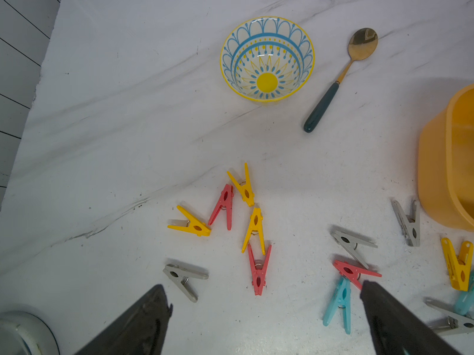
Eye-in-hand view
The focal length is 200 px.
### A card covers exactly one half of the image, right or left. Which half must it be if the dark green handle seen at (322,106) is showing?
Left

### From the camera's view, would pushing the gold spoon seen at (363,42) on its left side make it slide toward the red clothespin seen at (225,201)?
No

### If this shot were displayed mirrored, like a selfie preview, is the dark green handle seen at (322,106) on the left or right of the grey clothespin seen at (179,275)?
Left

### Starting at the gold spoon seen at (363,42) in the picture, which horizontal direction leads toward the red clothespin seen at (225,201), right or left?
Left

### In the camera's view, shifting the gripper which way, right or left, would narrow the sideways gap to the grey clothespin seen at (179,275)?
Left

